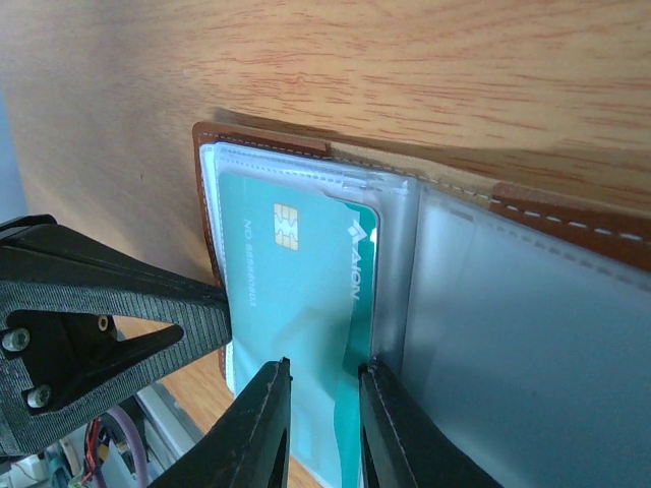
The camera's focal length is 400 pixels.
[request] From the camera's view, which side of the teal credit card at (x=299, y=246) should I push, right or left, to slide it toward the wallet at (x=510, y=319)?
[reply] Left
[request] Panning a tight window horizontally from the wallet at (x=510, y=319) toward the teal credit card at (x=299, y=246): is that a pan to the right or left?
[reply] Left
